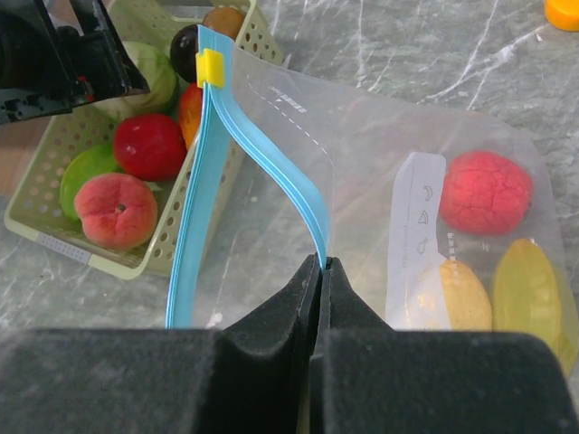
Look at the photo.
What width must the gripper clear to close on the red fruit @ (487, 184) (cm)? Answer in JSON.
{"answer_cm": 6.3}
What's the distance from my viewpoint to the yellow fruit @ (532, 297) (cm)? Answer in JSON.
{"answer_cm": 25.9}
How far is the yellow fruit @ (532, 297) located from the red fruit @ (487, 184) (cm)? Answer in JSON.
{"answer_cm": 8.4}
